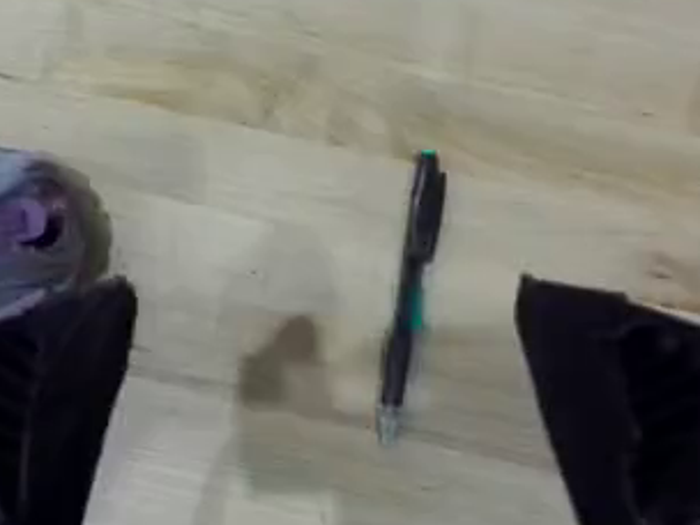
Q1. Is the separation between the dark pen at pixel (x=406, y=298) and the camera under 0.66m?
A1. Yes

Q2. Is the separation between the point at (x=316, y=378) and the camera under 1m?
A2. Yes

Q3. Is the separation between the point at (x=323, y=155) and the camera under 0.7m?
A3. Yes

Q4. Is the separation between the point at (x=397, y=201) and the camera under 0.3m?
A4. No

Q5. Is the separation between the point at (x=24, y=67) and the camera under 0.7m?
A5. Yes

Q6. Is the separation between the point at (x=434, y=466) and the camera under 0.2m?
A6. No

